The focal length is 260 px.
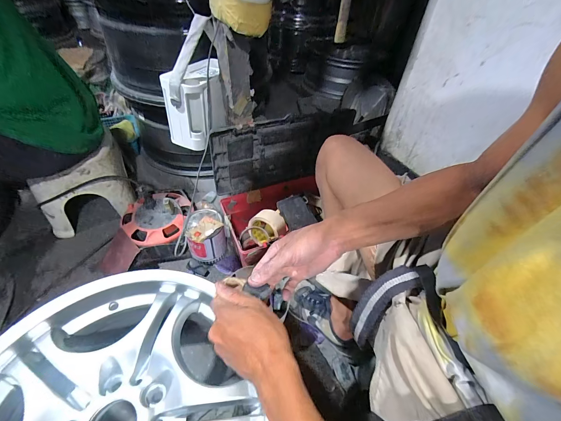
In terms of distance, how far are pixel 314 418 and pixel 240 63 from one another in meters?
0.59

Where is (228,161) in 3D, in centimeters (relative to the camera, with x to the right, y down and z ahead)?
(-13.3, -12.8, 68.2)

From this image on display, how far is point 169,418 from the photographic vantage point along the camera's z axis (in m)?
0.40

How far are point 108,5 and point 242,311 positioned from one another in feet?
2.50

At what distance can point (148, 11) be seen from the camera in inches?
23.87

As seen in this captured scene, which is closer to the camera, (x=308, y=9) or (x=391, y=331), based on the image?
(x=391, y=331)

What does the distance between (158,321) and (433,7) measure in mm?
767

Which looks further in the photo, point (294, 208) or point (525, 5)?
point (294, 208)

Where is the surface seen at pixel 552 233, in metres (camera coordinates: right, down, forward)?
(0.200, 0.017, 0.191)

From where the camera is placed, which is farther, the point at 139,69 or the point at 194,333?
the point at 139,69

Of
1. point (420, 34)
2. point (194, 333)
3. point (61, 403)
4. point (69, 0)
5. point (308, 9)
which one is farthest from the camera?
point (69, 0)

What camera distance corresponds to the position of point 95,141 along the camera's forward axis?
662 mm

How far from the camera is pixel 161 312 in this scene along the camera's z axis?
1.608 feet

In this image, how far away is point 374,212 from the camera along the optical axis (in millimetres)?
383

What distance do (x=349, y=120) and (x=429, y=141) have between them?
246 mm

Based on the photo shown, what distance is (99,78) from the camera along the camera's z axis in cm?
115.6

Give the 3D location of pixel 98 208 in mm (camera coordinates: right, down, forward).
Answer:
(-560, -7, 816)

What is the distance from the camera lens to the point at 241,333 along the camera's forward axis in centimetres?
29.8

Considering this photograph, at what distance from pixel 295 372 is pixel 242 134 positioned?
512 mm

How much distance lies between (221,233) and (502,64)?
2.148ft

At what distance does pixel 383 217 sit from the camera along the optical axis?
1.245 feet

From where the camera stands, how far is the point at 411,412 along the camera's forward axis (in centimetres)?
30.2

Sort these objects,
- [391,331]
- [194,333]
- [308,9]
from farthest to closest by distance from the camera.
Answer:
[308,9]
[194,333]
[391,331]
